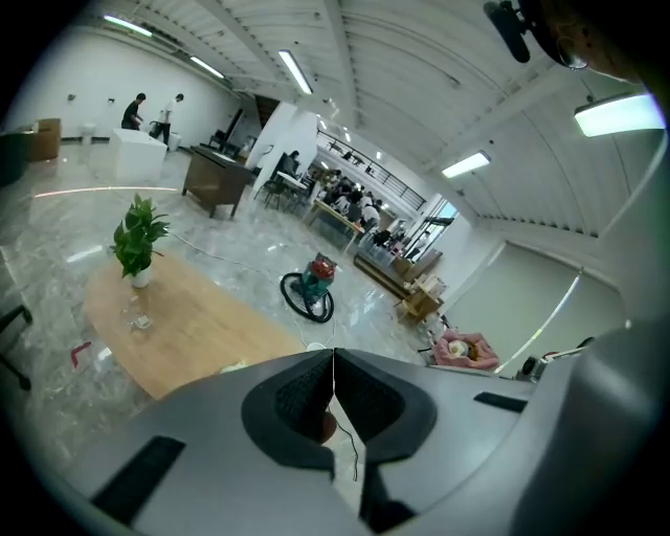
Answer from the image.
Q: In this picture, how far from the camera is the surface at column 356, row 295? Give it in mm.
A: 2441
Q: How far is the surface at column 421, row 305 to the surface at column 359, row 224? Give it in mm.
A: 2189
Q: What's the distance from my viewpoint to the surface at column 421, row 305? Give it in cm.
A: 280
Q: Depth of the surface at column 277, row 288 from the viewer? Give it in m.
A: 1.53
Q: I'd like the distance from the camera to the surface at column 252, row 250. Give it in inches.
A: 69
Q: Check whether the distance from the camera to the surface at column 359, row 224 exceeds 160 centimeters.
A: Yep.
